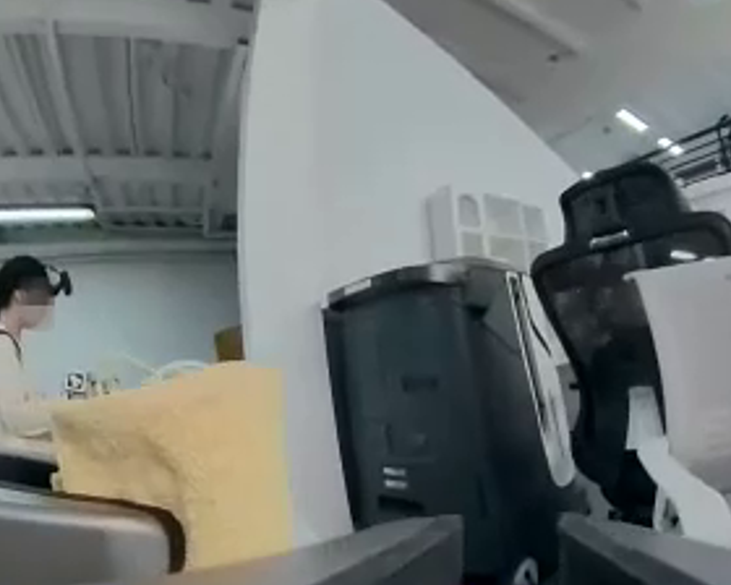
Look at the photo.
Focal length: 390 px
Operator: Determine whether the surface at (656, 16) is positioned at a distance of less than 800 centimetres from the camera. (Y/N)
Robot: Y
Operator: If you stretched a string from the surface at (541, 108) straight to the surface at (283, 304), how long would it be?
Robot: 652 centimetres
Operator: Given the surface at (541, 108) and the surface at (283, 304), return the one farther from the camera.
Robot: The surface at (541, 108)
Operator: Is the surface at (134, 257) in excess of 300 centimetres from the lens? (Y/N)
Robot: Y
